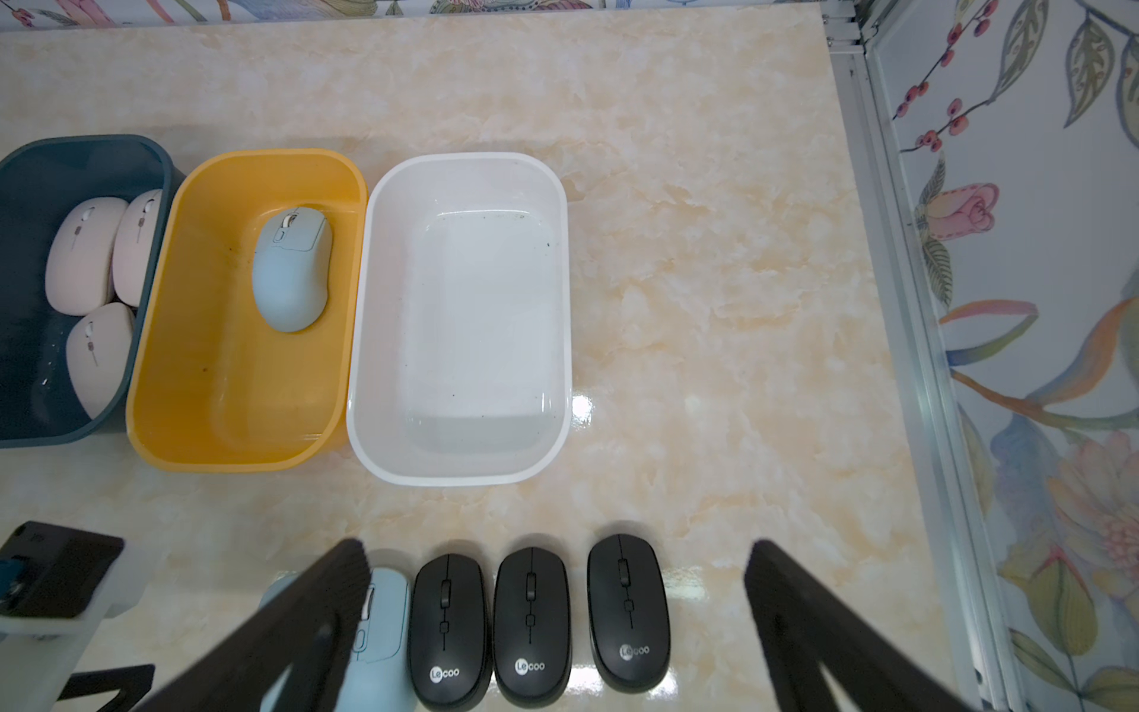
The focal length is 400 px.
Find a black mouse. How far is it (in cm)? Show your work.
Position in the image: (531, 584)
Edges: (493, 628), (570, 625)
Size in the image = sqrt((570 - 493)^2 + (628 - 625)^2) = 77 px
Physical size: about 5.5 cm
Depth = focal length * physical size / size in the image = 400 * 5.5 / 77 = 28.6 cm
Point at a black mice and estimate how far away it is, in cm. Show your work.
Position in the image: (630, 636)
Edges: (589, 616), (667, 610)
Size in the image = sqrt((667 - 589)^2 + (616 - 610)^2) = 78 px
Physical size: about 5.7 cm
Depth = focal length * physical size / size in the image = 400 * 5.7 / 78 = 29.2 cm
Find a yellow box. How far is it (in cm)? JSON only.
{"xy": [239, 391], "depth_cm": 35.6}
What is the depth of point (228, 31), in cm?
45.2
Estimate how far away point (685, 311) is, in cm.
36.6
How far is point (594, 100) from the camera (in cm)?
41.9
